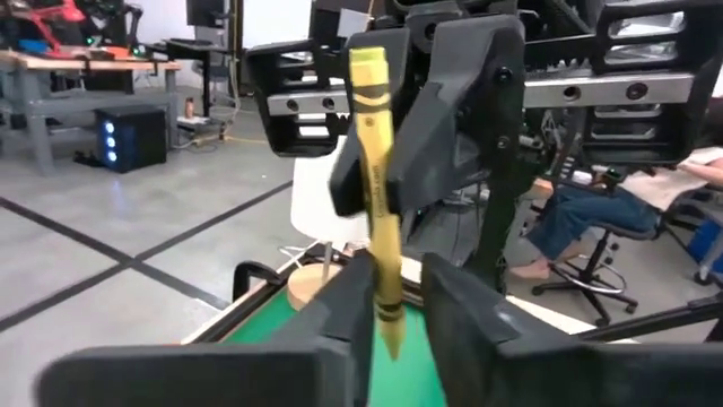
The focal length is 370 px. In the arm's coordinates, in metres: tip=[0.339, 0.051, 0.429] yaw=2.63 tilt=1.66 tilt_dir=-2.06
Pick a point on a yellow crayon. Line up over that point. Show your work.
Yellow crayon: pixel (375, 193)
Where the gripper would land: (398, 270)
Offset right in the image ≈ -0.012 m
Offset up in the image ≈ -0.003 m
Image right, in the arm's axes = (cos(yaw), sin(yaw)) = (cos(2.63), sin(2.63)) = (-0.872, 0.490)
Image up, in the arm's axes = (-sin(yaw), cos(yaw)) = (-0.490, -0.872)
Move = offset right × image right + offset up × image up = -0.012 × (-0.872, 0.490) + (-0.003) × (-0.490, -0.872) = (0.012, -0.003) m
New position = tip + move = (0.339, 0.051) + (0.012, -0.003) = (0.351, 0.048) m
Length of the move = √(0.012² + (-0.003)²) = 0.012 m
Lined up before moving (within 0.02 m)? 0.012 < 0.02, so yes
